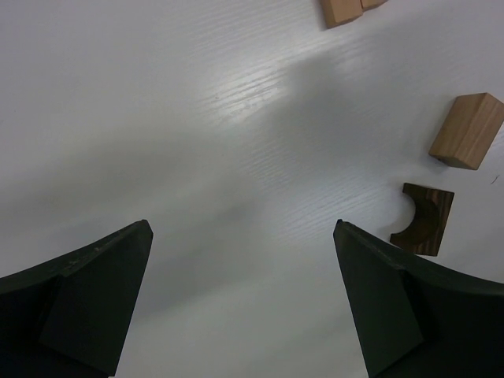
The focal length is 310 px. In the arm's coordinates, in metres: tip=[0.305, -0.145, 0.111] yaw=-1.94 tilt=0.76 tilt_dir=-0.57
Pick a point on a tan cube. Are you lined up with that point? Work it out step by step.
Tan cube: at (473, 122)
Going straight down, the gripper lands at: (221, 195)
Gap right in the image ≈ 0.211 m
Gap up in the image ≈ 0.060 m
Image right, in the arm's axes = (cos(yaw), sin(yaw)) = (cos(-1.94), sin(-1.94)) = (-0.361, -0.933)
Image up, in the arm's axes = (-sin(yaw), cos(yaw)) = (0.933, -0.361)
Move = gap right × image right + gap up × image up = 0.211 × (-0.361, -0.933) + 0.060 × (0.933, -0.361) = (-0.020, -0.219) m
New position = tip + move = (0.305, -0.145) + (-0.020, -0.219) = (0.285, -0.364) m
Distance to move = √((-0.020)² + (-0.219)²) = 0.220 m
Lined up (within 0.02 m)? 0.220 ≥ 0.02, so no
